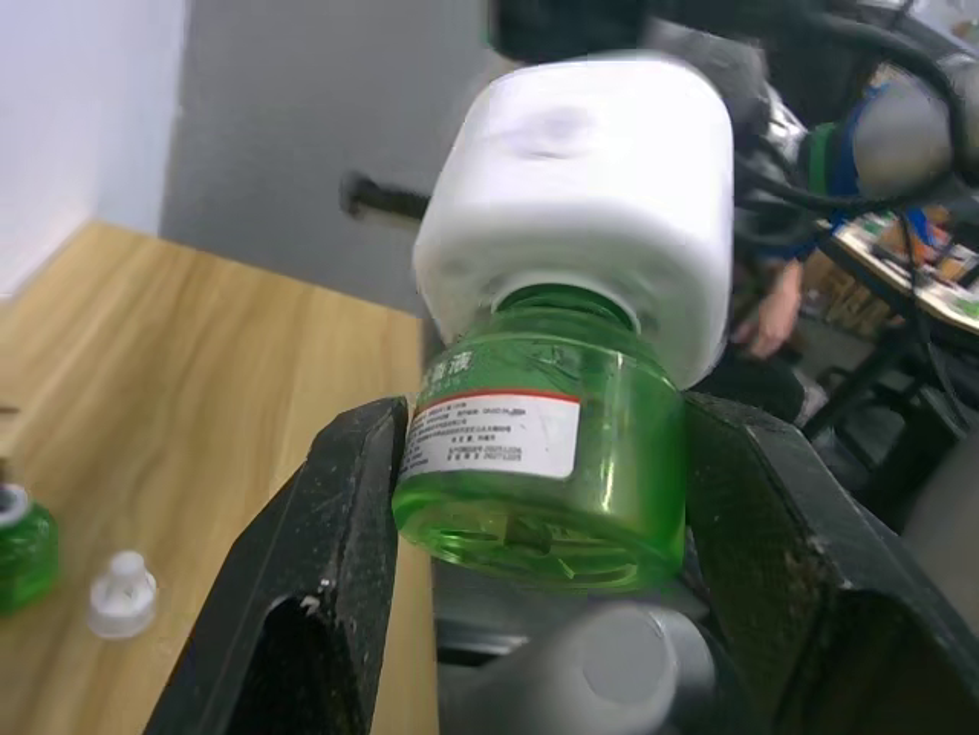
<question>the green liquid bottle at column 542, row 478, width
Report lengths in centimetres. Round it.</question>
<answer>I'd say 4 centimetres.</answer>
